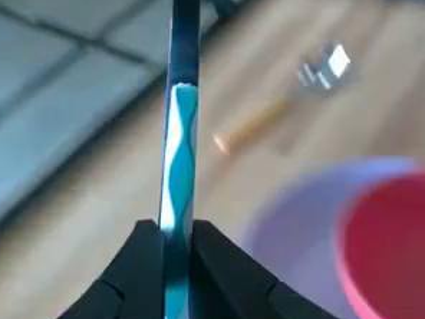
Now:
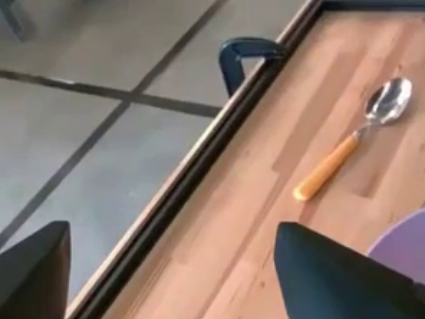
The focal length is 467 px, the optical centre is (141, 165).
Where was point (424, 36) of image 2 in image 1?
[368, 14]
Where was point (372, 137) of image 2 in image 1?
[301, 101]
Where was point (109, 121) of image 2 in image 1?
[63, 63]
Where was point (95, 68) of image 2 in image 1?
[58, 5]
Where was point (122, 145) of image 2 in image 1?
[74, 89]
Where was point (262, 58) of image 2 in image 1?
[216, 10]
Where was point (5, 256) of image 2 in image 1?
on the gripper
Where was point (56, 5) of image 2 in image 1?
out of view
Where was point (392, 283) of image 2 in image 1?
on the gripper
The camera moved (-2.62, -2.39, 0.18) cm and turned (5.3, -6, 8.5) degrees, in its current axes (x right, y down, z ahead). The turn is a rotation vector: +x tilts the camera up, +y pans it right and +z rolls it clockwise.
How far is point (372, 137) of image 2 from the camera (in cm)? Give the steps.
Match in image 1: (301, 101)
Lens distortion: small
Without the rotation = (301, 101) rotated by (-5.3, 6, -8.5) degrees = (347, 115)
Parallax in x = 347 - 372 = -25 px
Pixels from centre = 347 - 141 = 206 px
Depth = (focal length * move right - pixels from centre * move ahead) / parallax = (467 * (-2.62) - 206 * 0.18) / (-25) = (-1223.54 - 37.08) / (-25) = -1260.62 / (-25) = 50.4 cm
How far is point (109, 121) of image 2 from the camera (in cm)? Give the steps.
Match in image 1: (63, 63)
Lens distortion: small
Without the rotation = (63, 63) rotated by (-5.3, 6, -8.5) degrees = (103, 117)
Parallax in x = 103 - 109 = -6 px, too small to triangulate
Depth by eye ≈ 231.1 cm
